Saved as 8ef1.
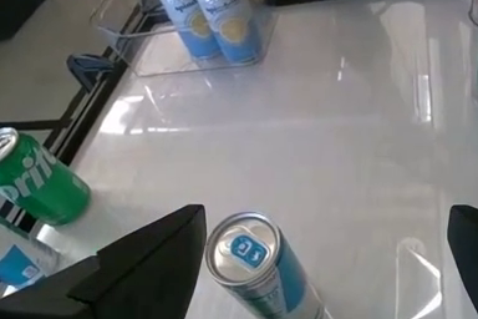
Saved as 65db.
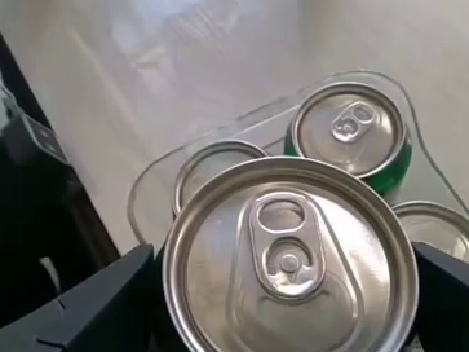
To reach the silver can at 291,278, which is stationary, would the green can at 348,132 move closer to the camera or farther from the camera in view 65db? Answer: Closer
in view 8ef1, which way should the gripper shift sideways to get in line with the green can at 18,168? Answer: Left
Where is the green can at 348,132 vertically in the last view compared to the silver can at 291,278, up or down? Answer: Up
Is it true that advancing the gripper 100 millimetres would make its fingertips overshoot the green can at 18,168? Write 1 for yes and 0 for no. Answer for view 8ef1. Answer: 0
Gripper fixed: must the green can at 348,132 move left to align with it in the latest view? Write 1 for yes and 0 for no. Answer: 1
